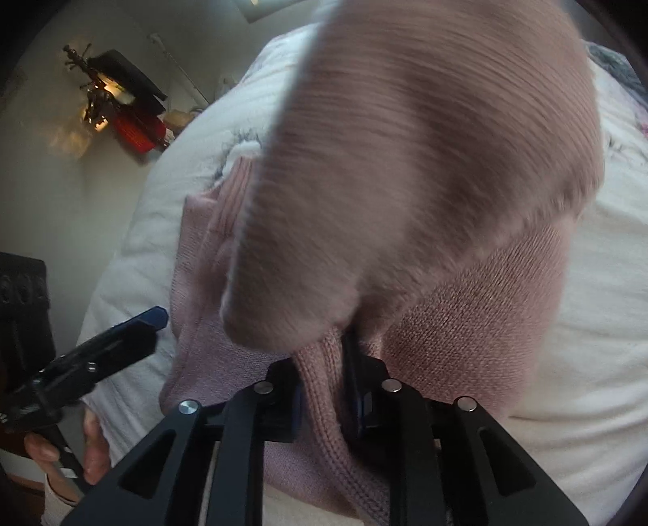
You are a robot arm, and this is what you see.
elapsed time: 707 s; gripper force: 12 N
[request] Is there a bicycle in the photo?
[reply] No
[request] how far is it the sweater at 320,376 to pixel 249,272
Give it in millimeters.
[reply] 46 mm
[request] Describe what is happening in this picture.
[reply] A black gripper is holding a pink knitted garment over a white bed-like surface, with another black device and part of a hand at the left and a red object in the background.
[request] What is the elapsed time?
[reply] 707 s
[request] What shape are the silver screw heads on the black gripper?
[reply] Round
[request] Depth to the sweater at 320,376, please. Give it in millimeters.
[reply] 84 mm
